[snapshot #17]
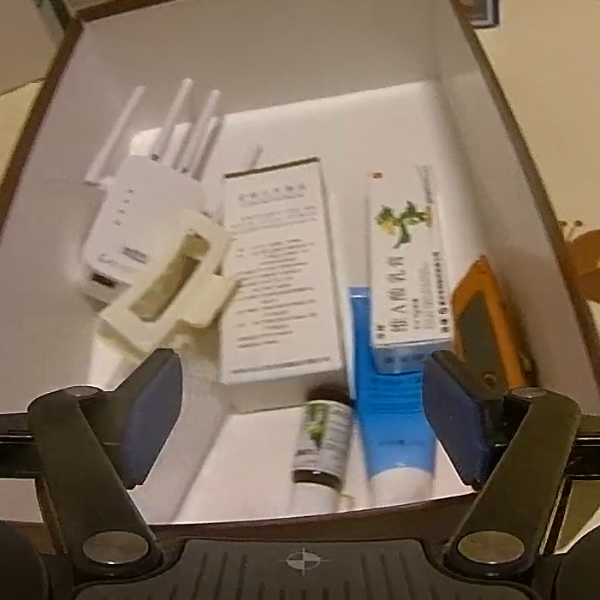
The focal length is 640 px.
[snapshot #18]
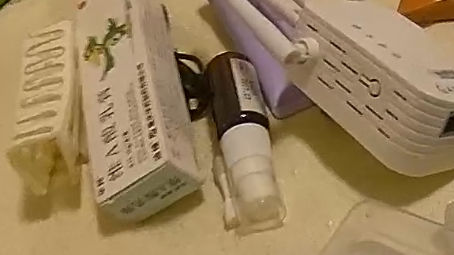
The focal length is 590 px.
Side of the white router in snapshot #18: right.
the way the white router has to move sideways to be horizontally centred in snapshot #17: right.
